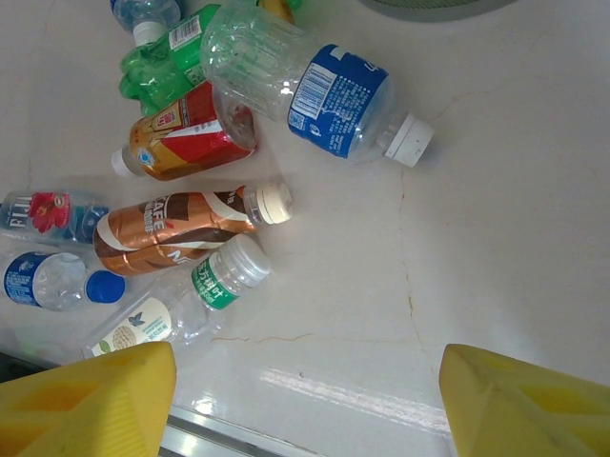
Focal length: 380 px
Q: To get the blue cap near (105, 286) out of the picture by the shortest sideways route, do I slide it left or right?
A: left
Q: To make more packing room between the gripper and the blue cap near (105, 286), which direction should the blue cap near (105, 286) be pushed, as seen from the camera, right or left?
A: left
